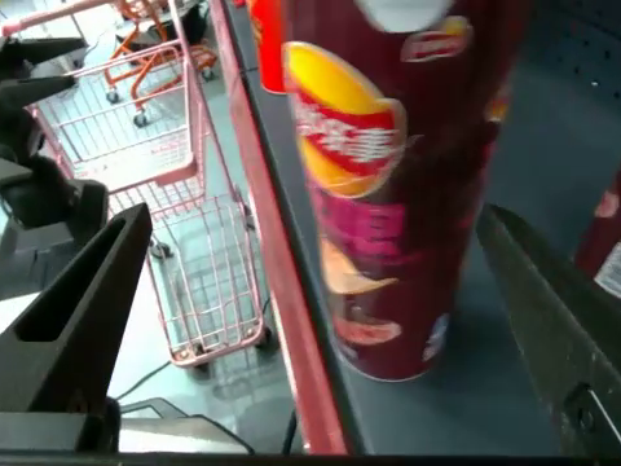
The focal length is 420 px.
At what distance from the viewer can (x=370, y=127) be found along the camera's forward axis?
11.9 centimetres

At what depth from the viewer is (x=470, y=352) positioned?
0.785 feet

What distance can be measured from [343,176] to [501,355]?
0.531 ft

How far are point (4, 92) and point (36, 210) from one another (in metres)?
0.18

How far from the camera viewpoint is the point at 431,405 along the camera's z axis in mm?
222

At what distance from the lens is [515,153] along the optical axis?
0.35m

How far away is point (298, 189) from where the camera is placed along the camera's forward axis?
346 millimetres

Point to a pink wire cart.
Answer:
[196, 280]

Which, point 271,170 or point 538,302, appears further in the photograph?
point 271,170

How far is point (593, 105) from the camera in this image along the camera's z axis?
38.9cm

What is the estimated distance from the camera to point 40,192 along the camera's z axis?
1.778ft

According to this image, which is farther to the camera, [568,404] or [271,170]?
[271,170]

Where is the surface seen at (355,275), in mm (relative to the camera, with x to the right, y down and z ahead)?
(18, 17, 174)

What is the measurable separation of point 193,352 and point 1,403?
1.19 metres

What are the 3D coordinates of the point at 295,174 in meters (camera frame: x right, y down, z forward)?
(-0.012, -0.049, 0.359)

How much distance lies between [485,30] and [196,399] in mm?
1247

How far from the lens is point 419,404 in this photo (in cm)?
22.2

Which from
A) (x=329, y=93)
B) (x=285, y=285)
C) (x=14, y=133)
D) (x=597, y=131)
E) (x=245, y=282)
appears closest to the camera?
(x=329, y=93)
